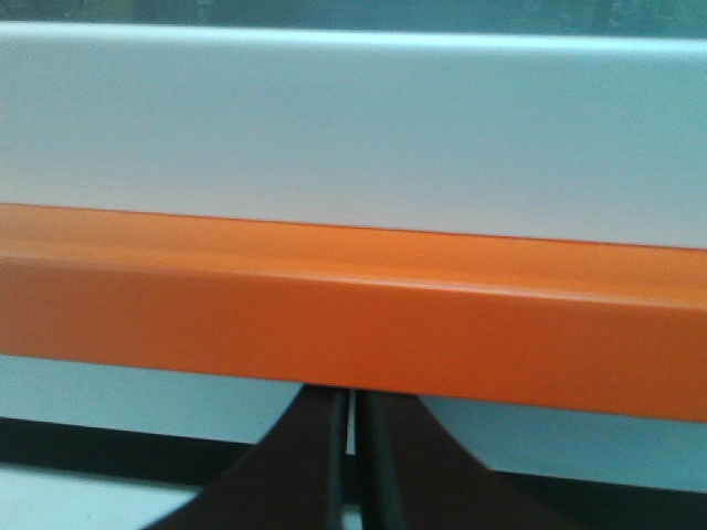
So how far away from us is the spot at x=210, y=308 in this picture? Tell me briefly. Relative to the camera, the spot at x=210, y=308 sits at a depth of 9.3 centimetres.
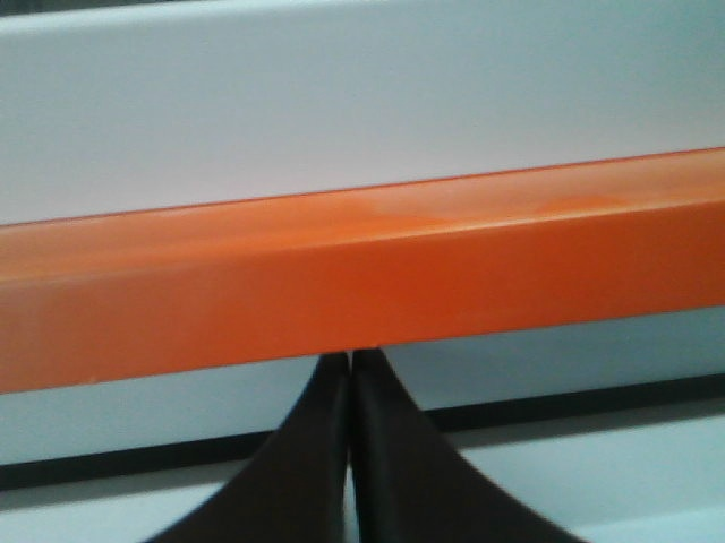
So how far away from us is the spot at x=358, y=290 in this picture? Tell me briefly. Relative to the camera, the spot at x=358, y=290 sits at a depth of 9.5 centimetres.
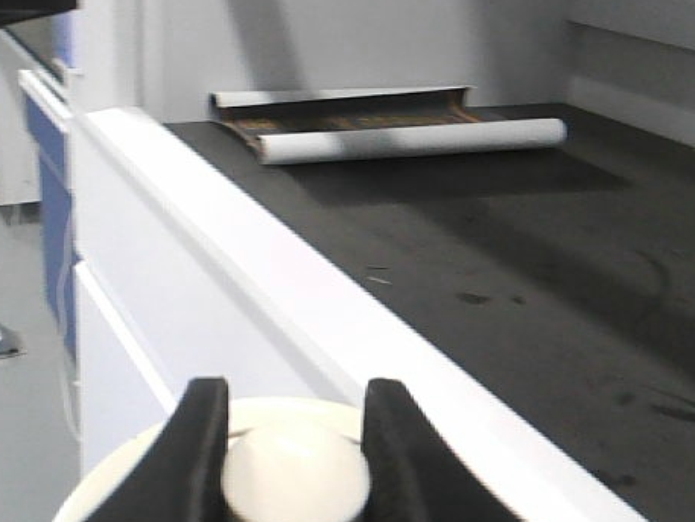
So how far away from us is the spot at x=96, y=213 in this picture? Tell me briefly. Relative to the camera, the spot at x=96, y=213 sits at a depth of 87.1 centimetres.
